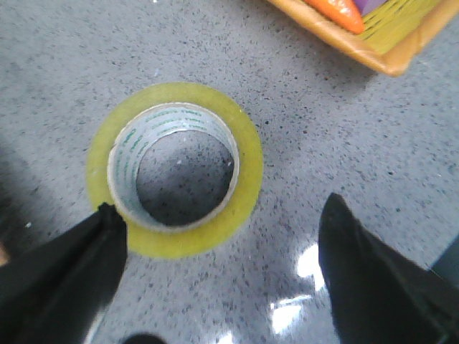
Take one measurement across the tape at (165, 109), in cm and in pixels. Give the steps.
Physical size ≈ 11.0 cm
Opposite edges: (119, 105), (233, 232)
Apparent size = sqrt((233 - 119)^2 + (232 - 105)^2) = 171 px
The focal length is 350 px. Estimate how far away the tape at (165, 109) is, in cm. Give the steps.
Distance = focal length * physical size / apparent size = 350 * 11.0 / 171 = 22.5 cm
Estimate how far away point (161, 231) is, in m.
0.207
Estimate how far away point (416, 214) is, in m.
0.247
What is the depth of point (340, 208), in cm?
10.3
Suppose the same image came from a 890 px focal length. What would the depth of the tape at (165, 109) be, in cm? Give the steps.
Distance = focal length * physical size / apparent size = 890 * 11.0 / 171 = 57.3 cm
